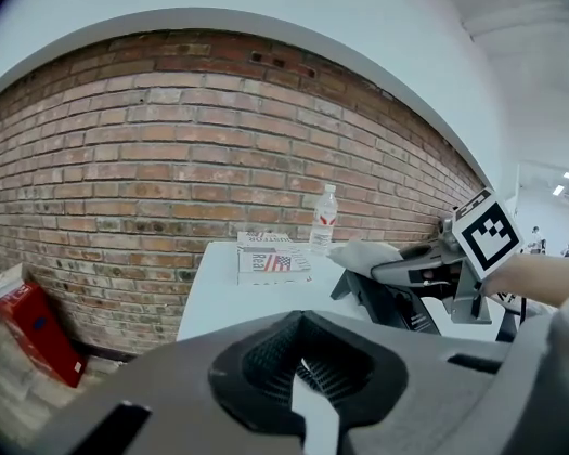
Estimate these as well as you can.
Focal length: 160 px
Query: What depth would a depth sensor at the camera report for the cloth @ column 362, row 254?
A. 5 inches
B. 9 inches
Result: B
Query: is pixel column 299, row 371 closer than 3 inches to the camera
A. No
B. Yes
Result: A
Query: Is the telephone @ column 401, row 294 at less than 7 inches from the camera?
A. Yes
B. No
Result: B
